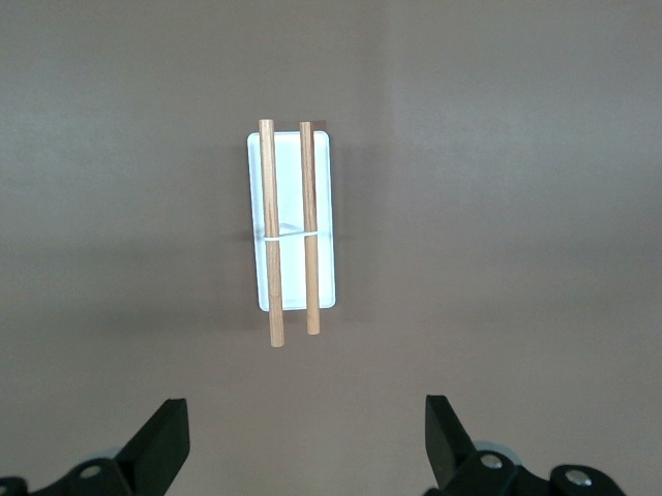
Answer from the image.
Seen from the camera, the point at (576, 297) lies at a depth of 59.9cm.
The straight-line distance between the point at (574, 88) and the point at (537, 68) is 6.1cm.
The range from the camera to the point at (85, 246) is 52.8cm.
From the point at (644, 141) to the point at (576, 297) it is 24.2cm.
The distance between the lens and the point at (574, 88) is 54.8cm.
The point at (402, 52) has a depth from the camera of 52.2cm.
